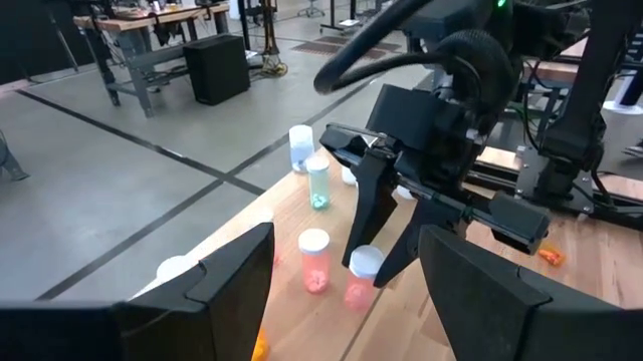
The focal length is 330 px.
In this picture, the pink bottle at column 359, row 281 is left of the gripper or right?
right
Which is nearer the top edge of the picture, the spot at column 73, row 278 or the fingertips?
the fingertips
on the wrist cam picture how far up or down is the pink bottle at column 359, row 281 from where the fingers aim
down: 4 inches
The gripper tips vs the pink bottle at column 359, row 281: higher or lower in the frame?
higher
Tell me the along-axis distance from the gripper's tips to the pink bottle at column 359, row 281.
5 inches
